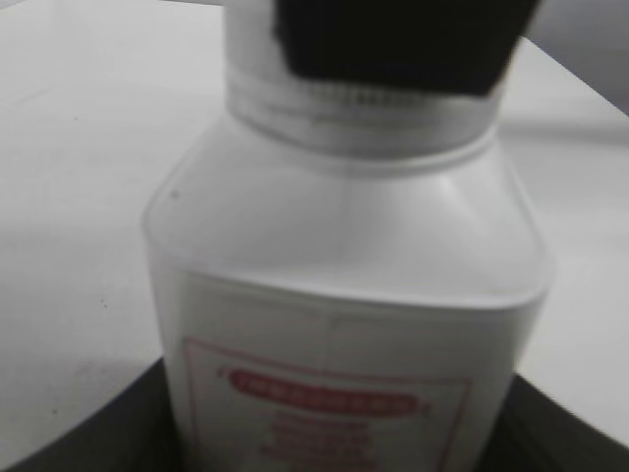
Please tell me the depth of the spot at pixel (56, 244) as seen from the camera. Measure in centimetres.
It's 19.4 cm away.
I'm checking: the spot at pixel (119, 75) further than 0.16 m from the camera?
yep
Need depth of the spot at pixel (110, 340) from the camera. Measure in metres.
It's about 0.155 m away.
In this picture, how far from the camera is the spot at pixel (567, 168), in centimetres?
29.3 cm, roughly.
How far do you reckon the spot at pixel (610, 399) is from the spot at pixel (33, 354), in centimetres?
Roughly 17.8 cm.
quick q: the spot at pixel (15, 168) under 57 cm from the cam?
yep
